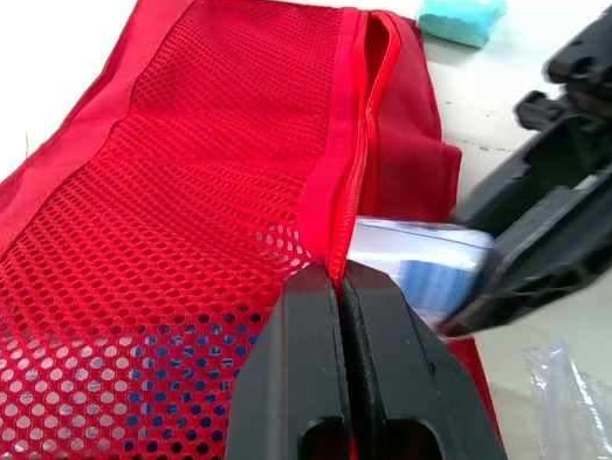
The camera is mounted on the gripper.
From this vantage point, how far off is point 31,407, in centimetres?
10.3 cm.
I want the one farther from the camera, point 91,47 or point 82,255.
Point 91,47.
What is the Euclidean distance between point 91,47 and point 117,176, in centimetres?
14.0 cm.
